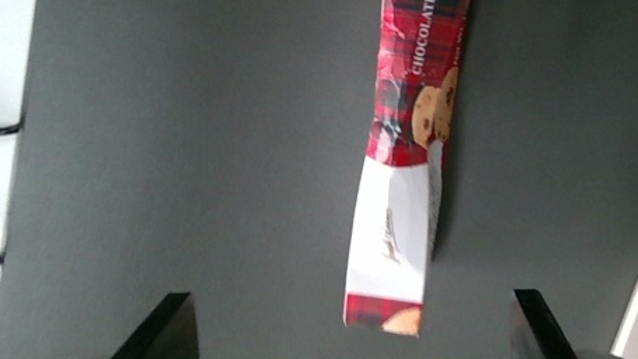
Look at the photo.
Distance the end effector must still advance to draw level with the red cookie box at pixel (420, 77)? 4 inches along the approach axis.
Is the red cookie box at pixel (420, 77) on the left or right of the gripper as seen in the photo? Confirmed: right.
